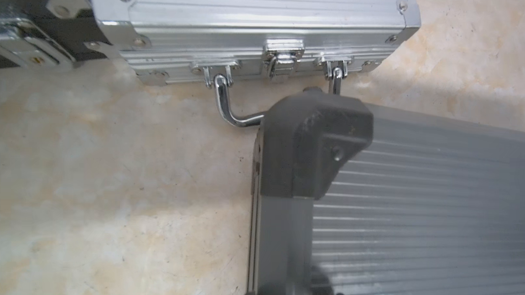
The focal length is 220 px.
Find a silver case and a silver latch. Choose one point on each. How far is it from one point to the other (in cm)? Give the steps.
Silver case: pixel (182, 21), depth ≈ 11.4 cm
Silver latch: pixel (284, 51), depth ≈ 14.5 cm
Offset across the image ≈ 5.3 cm
Depth offset = 14.5 - 11.4 = 3.1 cm
Distance = √(offset across the image² + depth offset²) = √(5.3² + 3.1²) = 6.1 cm
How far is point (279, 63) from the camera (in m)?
0.149
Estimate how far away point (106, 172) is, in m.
0.154
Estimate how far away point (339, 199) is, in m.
0.104
